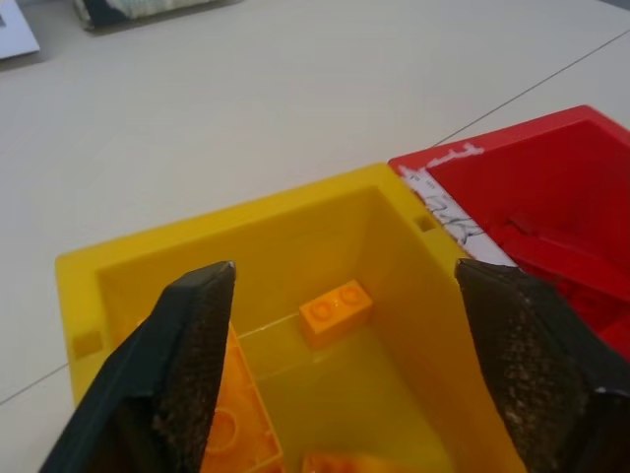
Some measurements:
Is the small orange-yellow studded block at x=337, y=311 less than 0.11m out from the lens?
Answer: nope
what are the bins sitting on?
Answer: They're on a pale, off-white flat surface.
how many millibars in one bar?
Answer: 1000 millibars
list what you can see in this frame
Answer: Yellow bin, orange studded blocks, red bin, black gripper fingers
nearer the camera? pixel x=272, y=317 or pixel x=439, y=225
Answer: pixel x=439, y=225
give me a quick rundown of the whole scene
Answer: The gripper's two black fingers are over a yellow bin holding a few orange studded blocks. A red bin with something red inside sits right beside it. Both are on a pale surface, with a couple of partly visible items at the top left.
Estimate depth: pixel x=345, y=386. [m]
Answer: 0.172m
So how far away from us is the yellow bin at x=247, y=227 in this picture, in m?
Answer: 0.131m
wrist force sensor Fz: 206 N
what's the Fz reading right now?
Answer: 206 N
